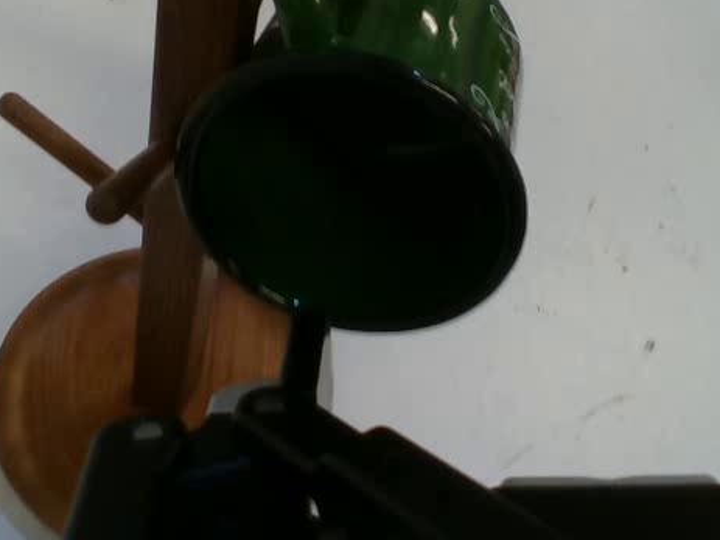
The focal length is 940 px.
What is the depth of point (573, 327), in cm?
50.9
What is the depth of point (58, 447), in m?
0.400
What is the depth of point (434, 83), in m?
0.213
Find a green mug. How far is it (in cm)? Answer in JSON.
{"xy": [350, 181], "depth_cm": 27.8}
